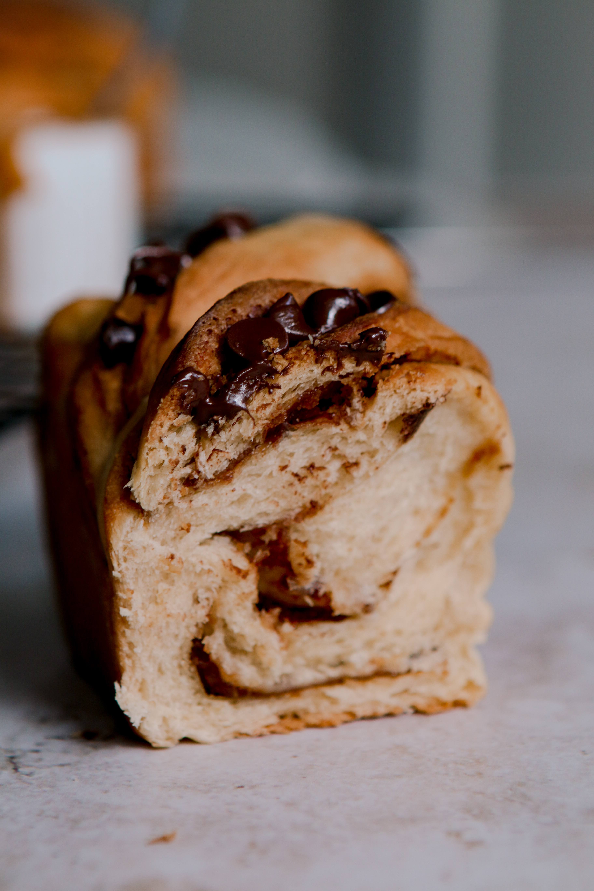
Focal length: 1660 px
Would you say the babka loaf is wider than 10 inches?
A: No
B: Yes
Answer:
A
